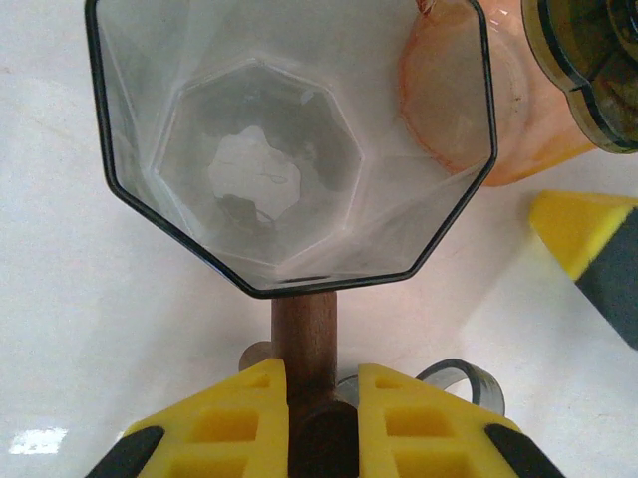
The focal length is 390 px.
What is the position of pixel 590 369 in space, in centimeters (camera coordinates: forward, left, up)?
(25.3, -17.7, -8.6)

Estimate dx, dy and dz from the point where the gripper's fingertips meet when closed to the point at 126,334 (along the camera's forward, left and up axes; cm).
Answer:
(6.1, 7.8, -0.3)

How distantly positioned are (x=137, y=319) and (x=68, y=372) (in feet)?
0.10

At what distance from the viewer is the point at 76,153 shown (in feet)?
0.48

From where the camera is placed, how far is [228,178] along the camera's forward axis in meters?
0.17

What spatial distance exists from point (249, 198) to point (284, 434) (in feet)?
0.41

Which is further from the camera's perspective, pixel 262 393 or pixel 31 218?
pixel 31 218

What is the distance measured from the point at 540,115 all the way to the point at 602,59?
12.5 centimetres

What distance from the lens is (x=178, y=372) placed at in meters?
0.16

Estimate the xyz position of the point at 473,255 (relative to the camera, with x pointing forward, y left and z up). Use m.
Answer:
(0.216, -0.085, -0.009)

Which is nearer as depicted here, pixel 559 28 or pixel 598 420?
pixel 559 28

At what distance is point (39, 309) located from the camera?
0.472 ft

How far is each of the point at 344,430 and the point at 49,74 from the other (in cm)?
15.9

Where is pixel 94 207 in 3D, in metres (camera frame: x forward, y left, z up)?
(0.150, 0.087, 0.012)

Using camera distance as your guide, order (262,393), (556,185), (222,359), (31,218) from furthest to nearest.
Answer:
(556,185), (222,359), (31,218), (262,393)

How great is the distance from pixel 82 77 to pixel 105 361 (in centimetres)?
11.0

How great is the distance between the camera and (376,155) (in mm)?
195

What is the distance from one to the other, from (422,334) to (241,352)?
0.09 metres

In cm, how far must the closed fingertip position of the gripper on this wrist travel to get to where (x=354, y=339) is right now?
9.9

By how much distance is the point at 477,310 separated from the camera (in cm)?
21.8

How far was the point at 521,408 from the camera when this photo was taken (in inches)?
9.13

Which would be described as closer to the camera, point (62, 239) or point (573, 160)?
point (62, 239)

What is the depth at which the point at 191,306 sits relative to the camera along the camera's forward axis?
163mm

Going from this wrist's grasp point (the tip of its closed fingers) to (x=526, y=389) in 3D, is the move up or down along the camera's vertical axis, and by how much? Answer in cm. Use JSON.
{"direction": "down", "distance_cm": 5.6}

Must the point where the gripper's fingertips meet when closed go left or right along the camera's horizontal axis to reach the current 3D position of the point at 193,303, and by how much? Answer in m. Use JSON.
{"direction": "left", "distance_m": 0.054}

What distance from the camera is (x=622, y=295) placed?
151mm

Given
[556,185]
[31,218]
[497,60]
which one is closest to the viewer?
[31,218]
